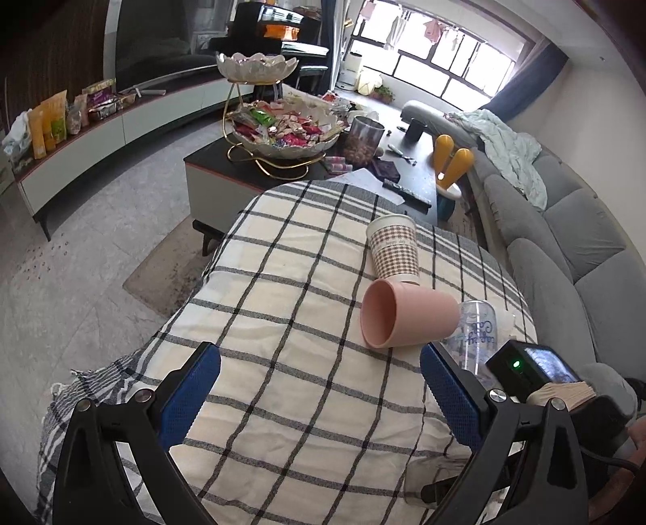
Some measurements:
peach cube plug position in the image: peach cube plug not found
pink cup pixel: x=404, y=315
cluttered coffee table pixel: x=404, y=162
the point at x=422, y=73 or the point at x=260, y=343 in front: point at x=260, y=343
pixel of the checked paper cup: x=394, y=246
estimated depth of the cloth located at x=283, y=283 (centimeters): 29.0
